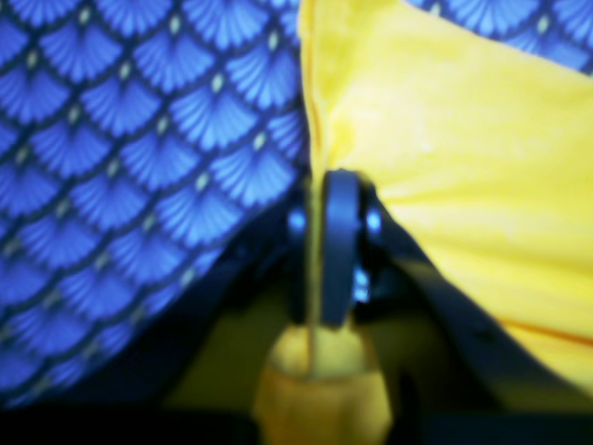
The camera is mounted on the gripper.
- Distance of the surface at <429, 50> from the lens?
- 5 in
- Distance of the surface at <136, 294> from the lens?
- 6 in
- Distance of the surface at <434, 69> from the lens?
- 5 in
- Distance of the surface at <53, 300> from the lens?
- 6 in
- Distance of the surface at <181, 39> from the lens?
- 6 in
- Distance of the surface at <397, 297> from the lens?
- 3 in
